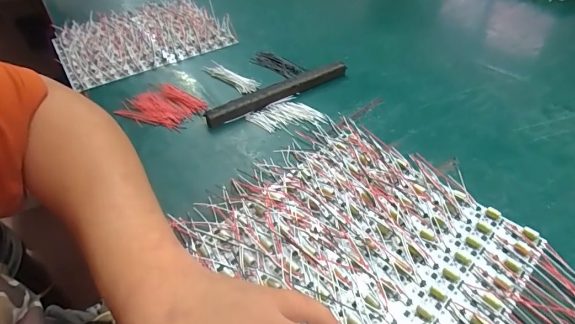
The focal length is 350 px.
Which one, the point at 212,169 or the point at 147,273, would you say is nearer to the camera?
the point at 147,273

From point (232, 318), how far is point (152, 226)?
9.1cm

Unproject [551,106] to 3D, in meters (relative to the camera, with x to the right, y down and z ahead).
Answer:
(0.375, -0.078, 0.485)

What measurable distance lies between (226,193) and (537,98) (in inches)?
18.30

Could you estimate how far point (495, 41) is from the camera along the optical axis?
2.094ft

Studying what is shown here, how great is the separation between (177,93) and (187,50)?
0.157m

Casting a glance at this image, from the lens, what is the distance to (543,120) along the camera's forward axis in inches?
18.23

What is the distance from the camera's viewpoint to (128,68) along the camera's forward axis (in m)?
0.612

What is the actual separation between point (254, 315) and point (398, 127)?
33.6 cm

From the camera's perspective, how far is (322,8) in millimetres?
1096

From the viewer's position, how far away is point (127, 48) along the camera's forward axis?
0.654 metres

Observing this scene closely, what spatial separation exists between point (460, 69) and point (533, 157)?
0.219 m

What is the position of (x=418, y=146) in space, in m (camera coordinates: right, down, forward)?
(0.165, -0.020, 0.435)

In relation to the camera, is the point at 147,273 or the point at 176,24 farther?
the point at 176,24

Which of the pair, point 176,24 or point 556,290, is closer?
point 556,290

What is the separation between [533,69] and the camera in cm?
56.5

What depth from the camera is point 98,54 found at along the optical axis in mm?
640

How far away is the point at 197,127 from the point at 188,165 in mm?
79

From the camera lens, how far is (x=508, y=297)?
0.289 metres

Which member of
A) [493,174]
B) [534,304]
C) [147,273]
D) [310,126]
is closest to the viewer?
[147,273]

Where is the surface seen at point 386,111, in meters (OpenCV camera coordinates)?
(0.142, -0.073, 0.494)

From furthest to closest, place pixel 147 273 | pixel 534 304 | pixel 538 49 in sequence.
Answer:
pixel 538 49 → pixel 534 304 → pixel 147 273

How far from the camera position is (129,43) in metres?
0.666
